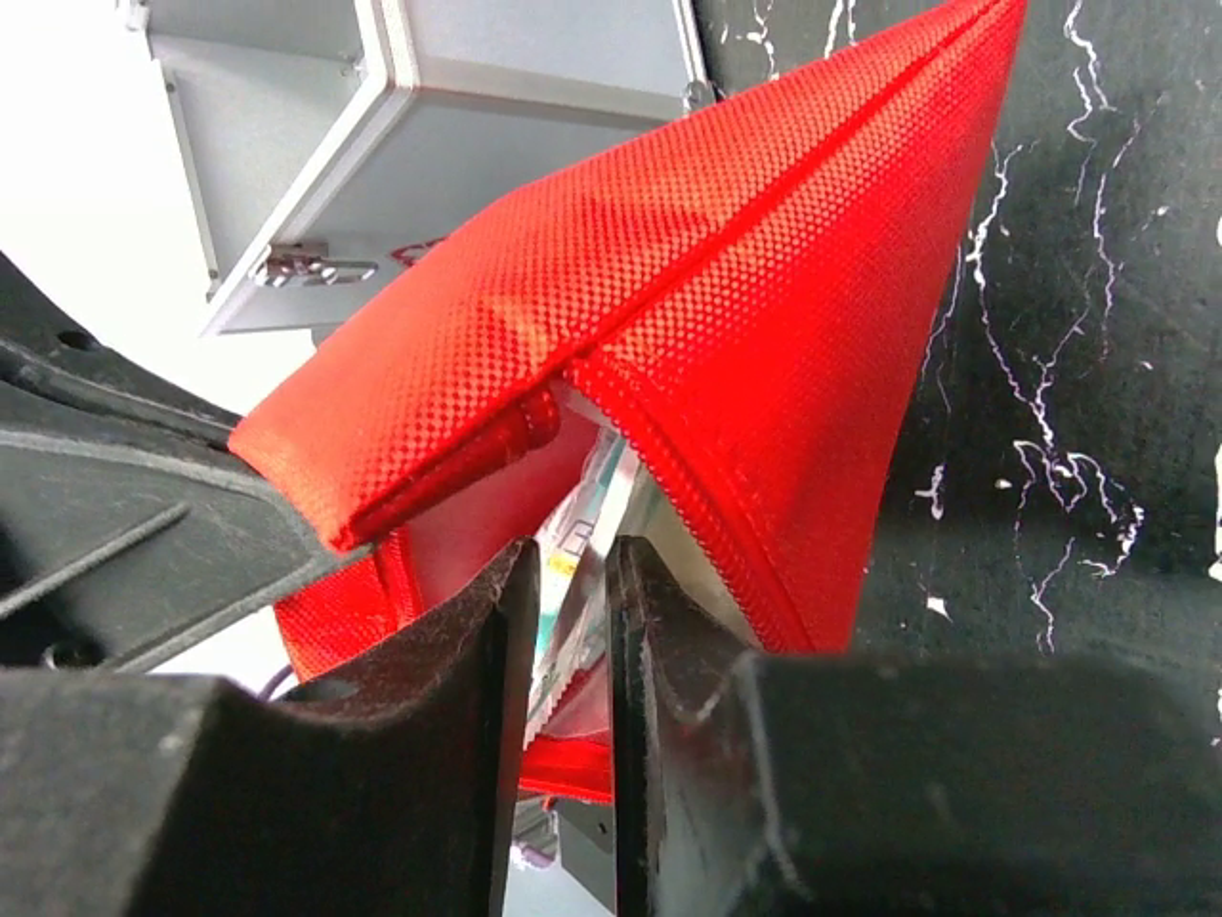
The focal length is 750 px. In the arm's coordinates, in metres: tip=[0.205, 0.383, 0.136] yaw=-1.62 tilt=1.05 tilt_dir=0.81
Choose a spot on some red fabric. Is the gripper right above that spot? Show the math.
Red fabric: at (728, 277)
Going straight down, the gripper lands at: (573, 549)
Error right in the image ≈ 0.047 m
Error up in the image ≈ 0.054 m
Image right, in the arm's axes = (cos(yaw), sin(yaw)) = (cos(-1.62), sin(-1.62)) = (-0.049, -0.999)
Image up, in the arm's axes = (-sin(yaw), cos(yaw)) = (0.999, -0.049)
Move = error right · image right + error up · image up = 0.047 · (-0.049, -0.999) + 0.054 · (0.999, -0.049) = (0.052, -0.050) m
New position = tip + move = (0.205, 0.383) + (0.052, -0.050) = (0.257, 0.333) m
Distance to move = √(0.052² + (-0.050)²) = 0.072 m
Lined up (within 0.02 m)? 0.072 ≥ 0.02, so no
